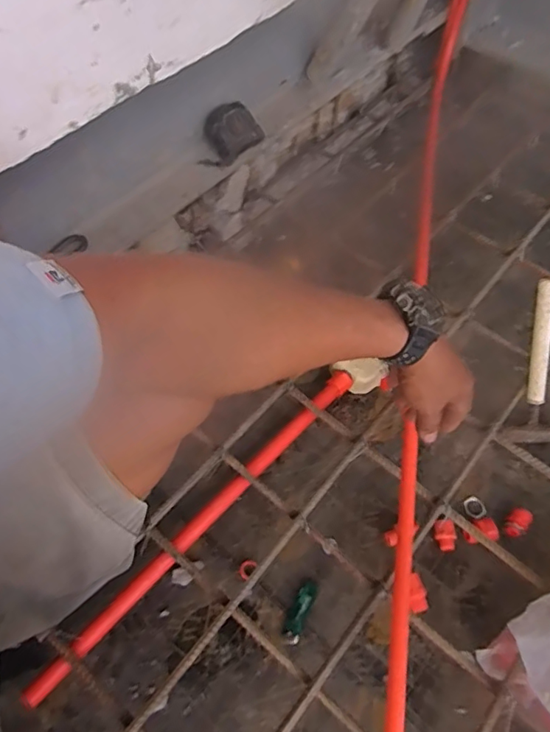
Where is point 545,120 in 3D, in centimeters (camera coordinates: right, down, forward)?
(64.3, -58.5, 126.4)

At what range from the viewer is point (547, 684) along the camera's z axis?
0.635 meters

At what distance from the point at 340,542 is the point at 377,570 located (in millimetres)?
64

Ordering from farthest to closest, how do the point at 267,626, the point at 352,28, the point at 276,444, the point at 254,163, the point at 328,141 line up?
the point at 328,141 → the point at 254,163 → the point at 352,28 → the point at 276,444 → the point at 267,626

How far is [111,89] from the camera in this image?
1.943ft

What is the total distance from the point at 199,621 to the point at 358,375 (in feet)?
1.460

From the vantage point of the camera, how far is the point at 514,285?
1.006 meters

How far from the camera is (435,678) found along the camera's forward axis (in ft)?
2.299

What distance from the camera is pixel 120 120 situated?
29.98 inches

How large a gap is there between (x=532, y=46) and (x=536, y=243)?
487 mm

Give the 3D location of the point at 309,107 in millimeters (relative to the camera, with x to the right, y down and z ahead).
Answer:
(65, -493, 1015)

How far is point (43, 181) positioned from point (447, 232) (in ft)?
2.455

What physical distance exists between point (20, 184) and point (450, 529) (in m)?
0.762

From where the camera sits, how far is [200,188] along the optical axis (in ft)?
2.928

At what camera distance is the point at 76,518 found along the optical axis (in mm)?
414

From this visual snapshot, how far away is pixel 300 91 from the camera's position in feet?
3.378

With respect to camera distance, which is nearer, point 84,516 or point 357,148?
point 84,516

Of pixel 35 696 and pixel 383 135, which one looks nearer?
pixel 35 696

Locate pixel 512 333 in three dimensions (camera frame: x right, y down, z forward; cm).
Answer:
(44.7, -6.2, 100.2)

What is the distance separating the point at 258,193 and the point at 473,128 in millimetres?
600

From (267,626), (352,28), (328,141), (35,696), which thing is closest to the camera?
(35,696)

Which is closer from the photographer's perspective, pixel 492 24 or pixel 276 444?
pixel 276 444

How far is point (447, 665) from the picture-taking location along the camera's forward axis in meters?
0.708
